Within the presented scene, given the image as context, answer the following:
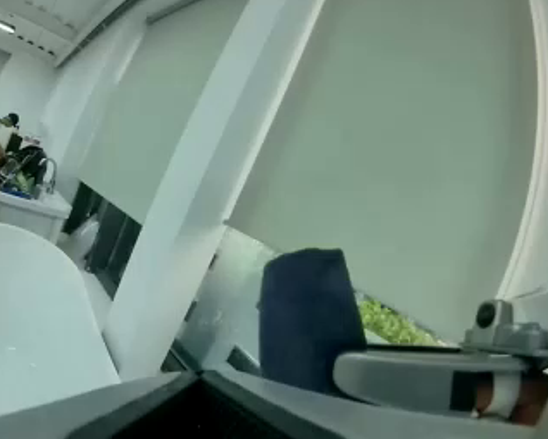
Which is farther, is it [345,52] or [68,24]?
[68,24]

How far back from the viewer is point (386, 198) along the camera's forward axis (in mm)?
686

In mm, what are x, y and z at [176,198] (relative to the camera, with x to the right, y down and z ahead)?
(-309, -72, 796)

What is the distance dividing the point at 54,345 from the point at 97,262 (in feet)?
2.431

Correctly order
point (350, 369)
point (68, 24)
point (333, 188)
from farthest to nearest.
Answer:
point (68, 24) → point (333, 188) → point (350, 369)

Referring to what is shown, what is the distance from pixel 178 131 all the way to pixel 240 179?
53.1 centimetres

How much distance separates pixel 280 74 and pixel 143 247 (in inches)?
30.65

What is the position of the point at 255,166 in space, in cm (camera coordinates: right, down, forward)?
(-5.8, -18.4, 89.8)

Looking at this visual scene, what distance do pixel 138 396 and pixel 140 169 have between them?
1.405 meters

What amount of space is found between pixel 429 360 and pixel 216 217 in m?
0.801

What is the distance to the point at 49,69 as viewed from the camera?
10.731ft

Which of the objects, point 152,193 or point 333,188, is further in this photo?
point 152,193

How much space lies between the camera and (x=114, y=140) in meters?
1.542

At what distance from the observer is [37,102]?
3.229 meters

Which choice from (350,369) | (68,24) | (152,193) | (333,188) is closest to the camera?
(350,369)

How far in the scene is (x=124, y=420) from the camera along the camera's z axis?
5.1 centimetres

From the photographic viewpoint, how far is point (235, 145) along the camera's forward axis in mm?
829

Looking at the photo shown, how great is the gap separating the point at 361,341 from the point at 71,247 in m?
2.115

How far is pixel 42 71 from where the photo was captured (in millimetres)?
3188

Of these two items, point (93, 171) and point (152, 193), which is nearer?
point (152, 193)

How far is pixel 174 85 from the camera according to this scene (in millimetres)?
1332

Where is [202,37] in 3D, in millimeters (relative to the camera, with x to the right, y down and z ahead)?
(-361, -1095, 1357)

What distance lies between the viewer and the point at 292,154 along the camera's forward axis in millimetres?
846
